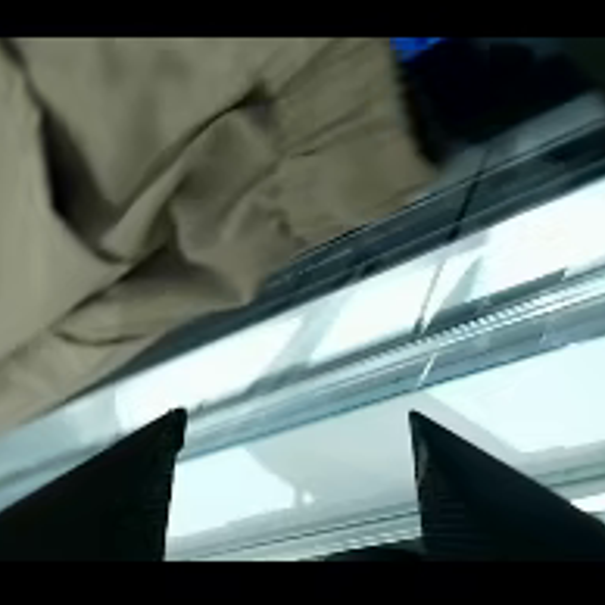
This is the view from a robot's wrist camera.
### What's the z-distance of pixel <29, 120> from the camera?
10.1 in

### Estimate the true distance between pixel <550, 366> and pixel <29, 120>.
8.3 in

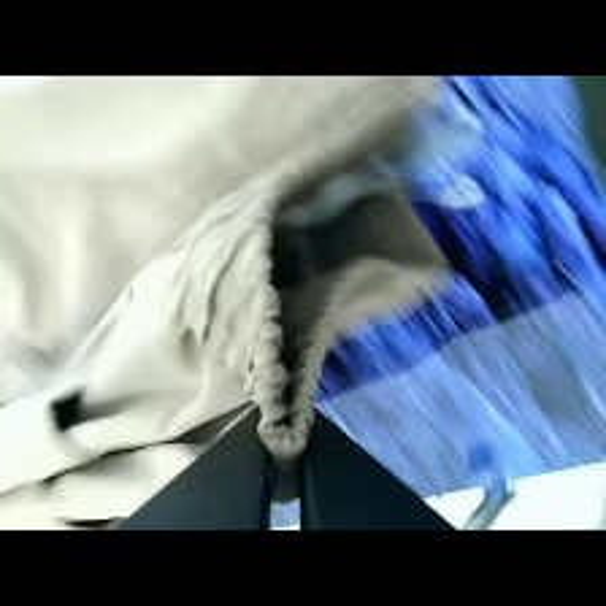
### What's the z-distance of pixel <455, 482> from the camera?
10.5 in

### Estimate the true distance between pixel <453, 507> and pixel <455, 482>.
0.5 in

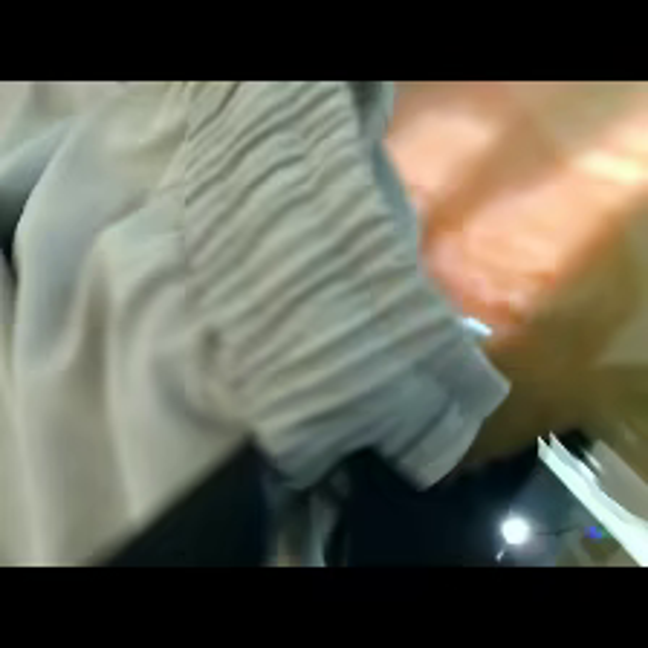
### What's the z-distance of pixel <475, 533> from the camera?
4.5 in

